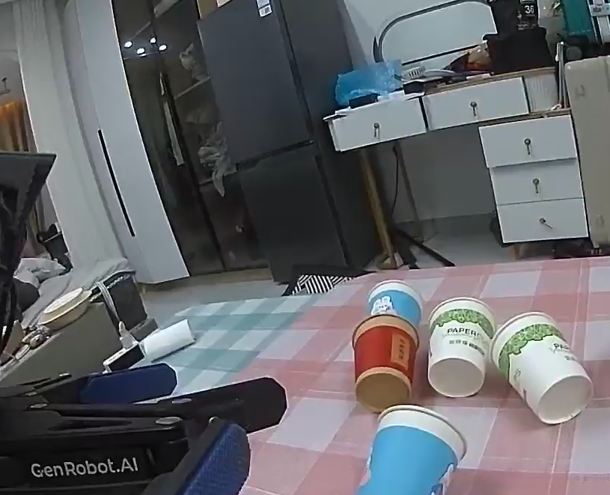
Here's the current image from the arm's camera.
Query: The spot at pixel (492,52) — depth? Tell me briefly.
Result: Close to 1.7 meters.
Query: Would you say the spot at pixel (379,476) lies more than 0.56 meters from where the camera is? Yes or no?
Result: No
Query: How far does the spot at pixel (276,277) lie from the point of view of this shot? Answer in a sentence.
Result: Its depth is about 2.8 meters.
Query: distance the spot at pixel (260,276) and the spot at pixel (379,476)
Tell me briefly.
Result: roughly 2.8 meters
